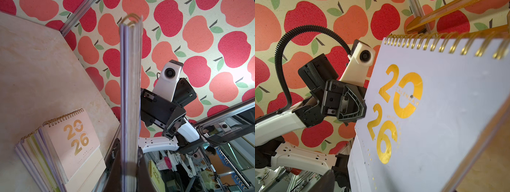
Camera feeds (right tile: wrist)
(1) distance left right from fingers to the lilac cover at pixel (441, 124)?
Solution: Roughly 0.032 m to the right for the lilac cover at pixel (441, 124).
